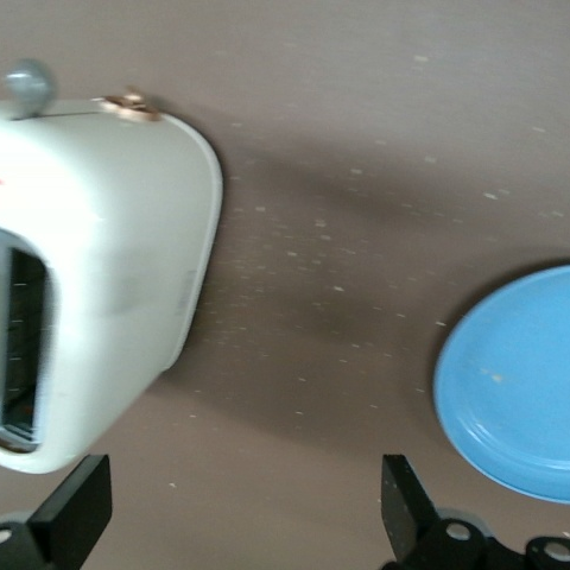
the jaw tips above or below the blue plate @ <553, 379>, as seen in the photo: below
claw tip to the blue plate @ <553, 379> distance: 0.288 m
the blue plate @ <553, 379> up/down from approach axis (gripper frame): down: 0.022 m
